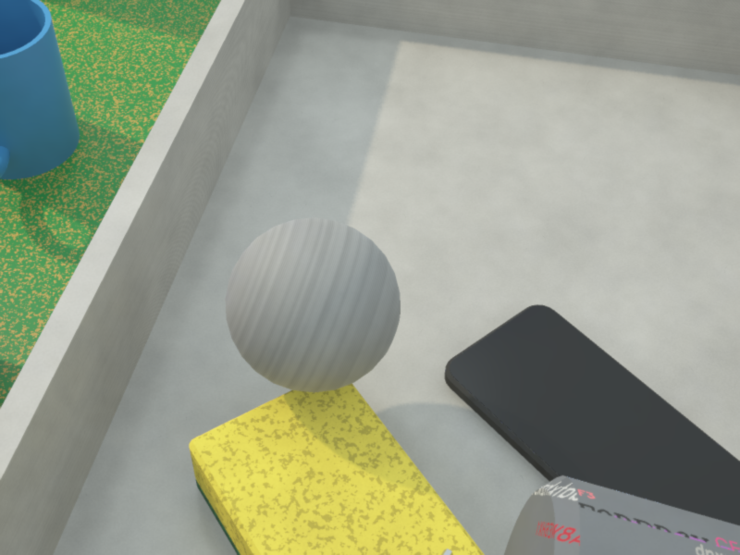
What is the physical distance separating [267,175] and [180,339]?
12.7cm

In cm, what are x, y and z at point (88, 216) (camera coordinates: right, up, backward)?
(-15.6, 3.4, -53.1)

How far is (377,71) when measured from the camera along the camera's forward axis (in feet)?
2.055

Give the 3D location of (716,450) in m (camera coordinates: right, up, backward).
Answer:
(0.155, -0.077, -0.428)

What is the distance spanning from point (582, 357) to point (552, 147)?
0.548 ft

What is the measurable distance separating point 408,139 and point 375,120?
0.026 metres

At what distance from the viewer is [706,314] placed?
493 millimetres

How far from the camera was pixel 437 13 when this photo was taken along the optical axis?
644 millimetres

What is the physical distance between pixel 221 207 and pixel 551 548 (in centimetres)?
30.0

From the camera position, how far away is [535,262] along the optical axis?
514 millimetres

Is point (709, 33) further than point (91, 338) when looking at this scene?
Yes

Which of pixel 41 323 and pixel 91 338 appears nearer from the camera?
pixel 91 338

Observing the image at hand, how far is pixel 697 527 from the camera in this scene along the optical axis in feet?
1.026

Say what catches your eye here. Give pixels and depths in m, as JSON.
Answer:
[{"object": "ball", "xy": [313, 304], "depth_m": 0.363}]

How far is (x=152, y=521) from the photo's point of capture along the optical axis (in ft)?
1.327

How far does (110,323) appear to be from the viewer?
0.417m

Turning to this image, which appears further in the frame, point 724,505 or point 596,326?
point 596,326

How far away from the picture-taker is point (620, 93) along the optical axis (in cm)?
61.8
